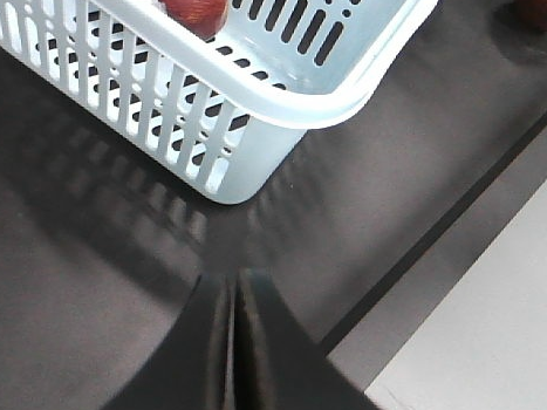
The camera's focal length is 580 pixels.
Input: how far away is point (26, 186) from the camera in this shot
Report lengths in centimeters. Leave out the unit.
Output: 35.5
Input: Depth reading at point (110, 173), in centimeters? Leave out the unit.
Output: 37.8
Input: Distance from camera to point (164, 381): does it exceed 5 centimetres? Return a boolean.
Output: True
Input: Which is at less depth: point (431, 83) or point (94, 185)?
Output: point (94, 185)
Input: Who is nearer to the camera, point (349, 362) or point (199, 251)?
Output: point (349, 362)
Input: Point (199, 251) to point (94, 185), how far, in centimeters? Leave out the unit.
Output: 8.0
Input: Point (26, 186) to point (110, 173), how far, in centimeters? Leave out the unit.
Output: 5.3
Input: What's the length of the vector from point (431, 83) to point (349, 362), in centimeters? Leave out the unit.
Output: 29.0
